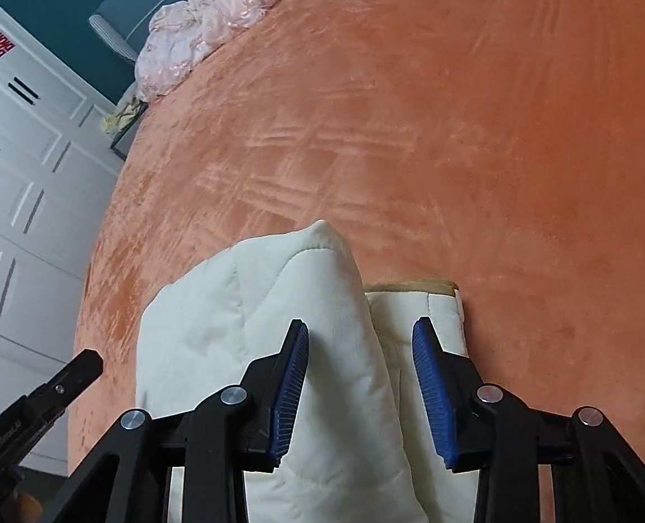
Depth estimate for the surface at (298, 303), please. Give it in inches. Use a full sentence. In this image, the depth of the surface at (298, 303) is roughly 5.8in.
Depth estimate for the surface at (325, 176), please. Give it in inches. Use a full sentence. In this image, the depth of the surface at (325, 176) is roughly 14.5in.
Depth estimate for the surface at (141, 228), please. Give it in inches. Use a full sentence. In this image, the depth of the surface at (141, 228) is roughly 25.6in.
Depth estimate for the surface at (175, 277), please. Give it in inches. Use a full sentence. In this image, the depth of the surface at (175, 277) is roughly 18.6in.
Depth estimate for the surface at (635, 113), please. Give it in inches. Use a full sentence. In this image, the depth of the surface at (635, 113) is roughly 7.3in.
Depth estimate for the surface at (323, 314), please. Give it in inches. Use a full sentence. In this image, the depth of the surface at (323, 314) is roughly 5.6in.
